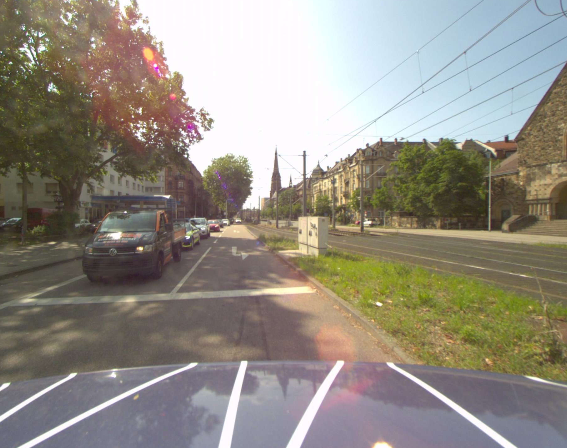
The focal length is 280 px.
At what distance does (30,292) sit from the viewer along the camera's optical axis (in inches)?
250

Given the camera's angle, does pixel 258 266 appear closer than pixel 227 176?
Yes

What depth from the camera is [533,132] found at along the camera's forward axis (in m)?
36.3

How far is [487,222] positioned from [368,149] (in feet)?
127

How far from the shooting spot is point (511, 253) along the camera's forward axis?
45.2ft

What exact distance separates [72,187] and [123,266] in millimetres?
22894

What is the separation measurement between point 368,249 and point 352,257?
3.45 m

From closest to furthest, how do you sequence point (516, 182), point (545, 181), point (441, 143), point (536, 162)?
point (545, 181), point (536, 162), point (516, 182), point (441, 143)

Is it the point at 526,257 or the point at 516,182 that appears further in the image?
the point at 516,182

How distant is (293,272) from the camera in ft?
27.2

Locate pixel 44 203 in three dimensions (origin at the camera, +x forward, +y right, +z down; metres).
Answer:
(36.38, -34.53, -2.84)

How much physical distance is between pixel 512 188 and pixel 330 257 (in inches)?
1523

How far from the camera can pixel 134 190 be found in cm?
5925

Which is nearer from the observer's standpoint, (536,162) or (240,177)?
(536,162)

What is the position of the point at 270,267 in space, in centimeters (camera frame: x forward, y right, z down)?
(967, -55, 146)

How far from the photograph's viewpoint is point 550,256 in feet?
42.2

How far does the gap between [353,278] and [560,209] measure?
3656 cm

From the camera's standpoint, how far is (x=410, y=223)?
47.1 m

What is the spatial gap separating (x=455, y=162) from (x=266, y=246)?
34227 millimetres

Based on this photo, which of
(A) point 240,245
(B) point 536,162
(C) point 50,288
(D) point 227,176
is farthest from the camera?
(D) point 227,176

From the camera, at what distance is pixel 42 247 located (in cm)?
1400

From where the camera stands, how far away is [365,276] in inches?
285

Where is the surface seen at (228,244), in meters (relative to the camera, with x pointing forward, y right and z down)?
(17.79, -3.61, 1.28)
